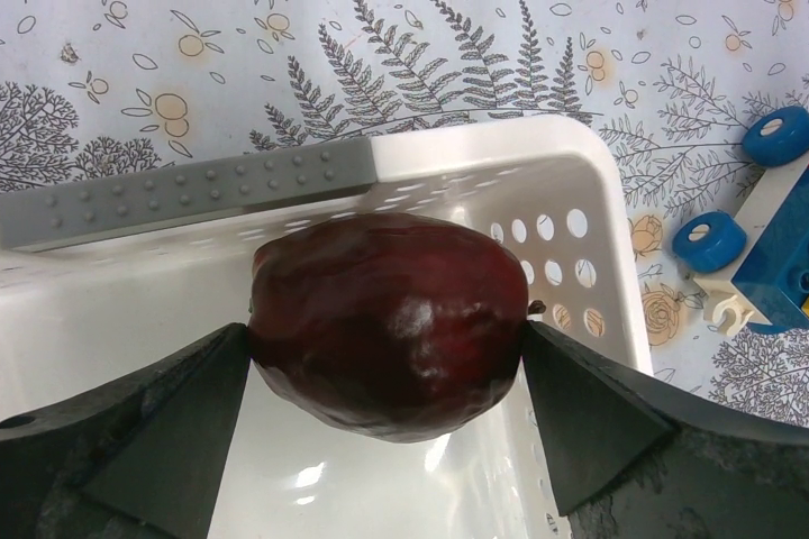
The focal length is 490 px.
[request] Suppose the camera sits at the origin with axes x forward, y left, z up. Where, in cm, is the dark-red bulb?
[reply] (12.2, -0.1, -1.3)
